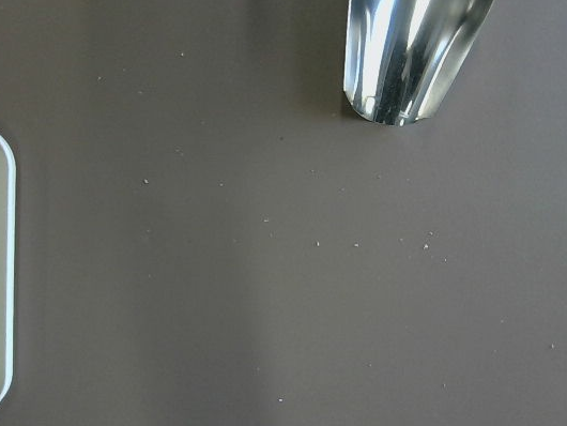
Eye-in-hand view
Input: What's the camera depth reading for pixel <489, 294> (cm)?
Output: 37.0
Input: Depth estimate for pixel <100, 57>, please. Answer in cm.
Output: 36.9
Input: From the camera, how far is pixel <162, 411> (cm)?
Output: 38.5
